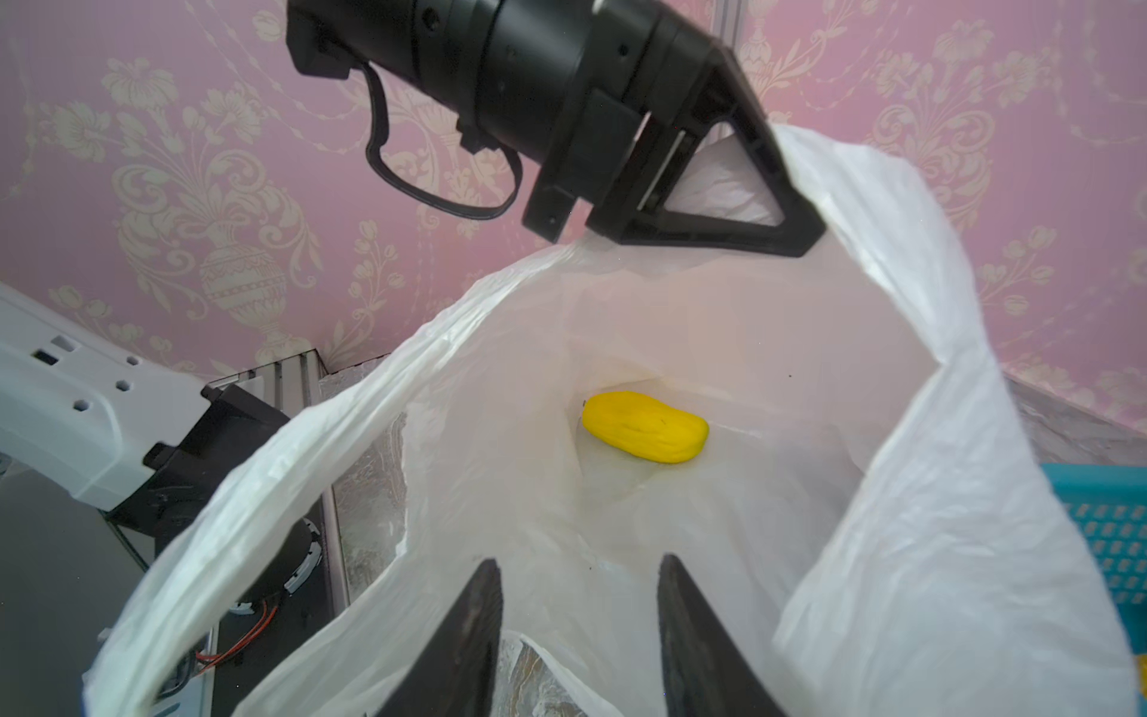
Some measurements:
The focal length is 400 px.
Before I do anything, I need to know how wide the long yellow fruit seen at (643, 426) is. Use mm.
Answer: 55
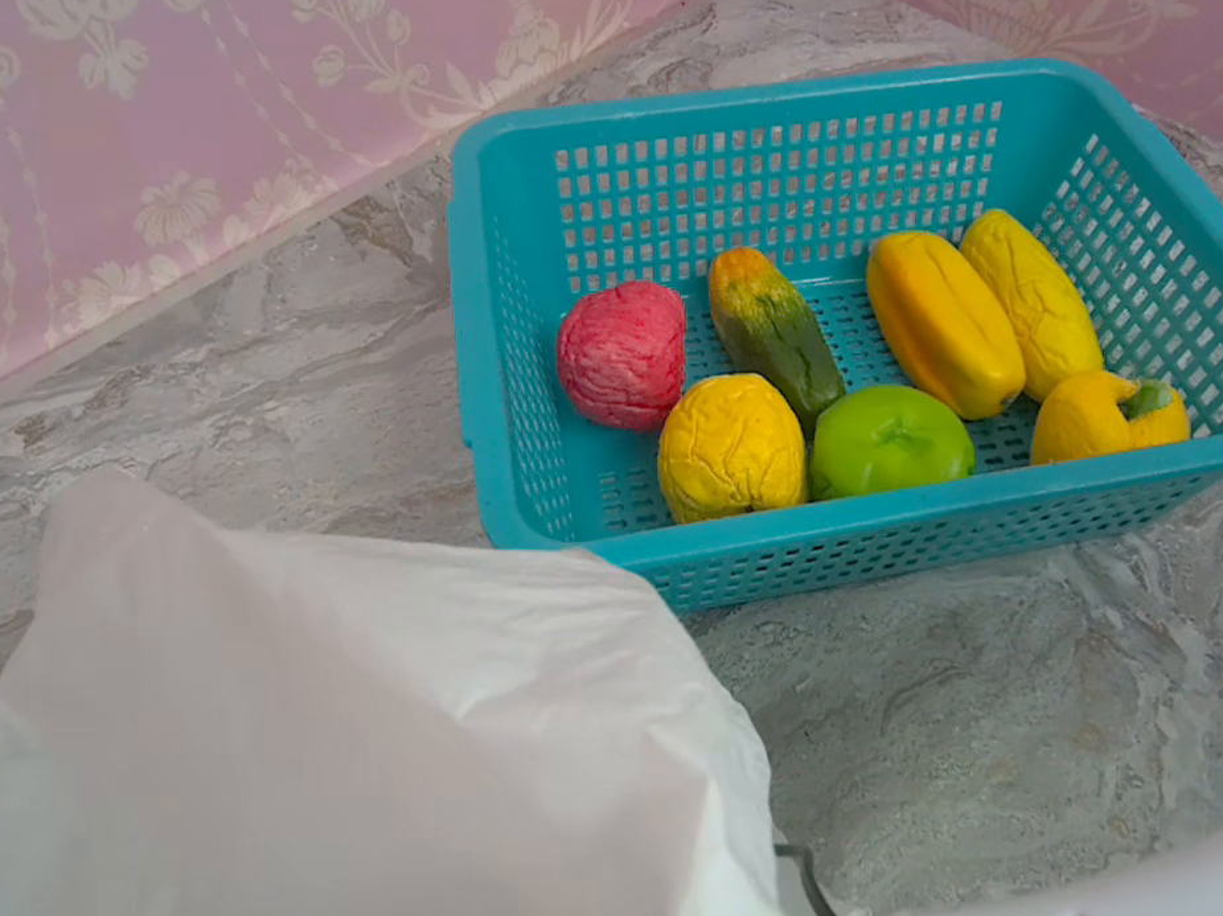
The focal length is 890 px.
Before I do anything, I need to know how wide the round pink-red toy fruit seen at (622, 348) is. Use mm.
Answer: 61
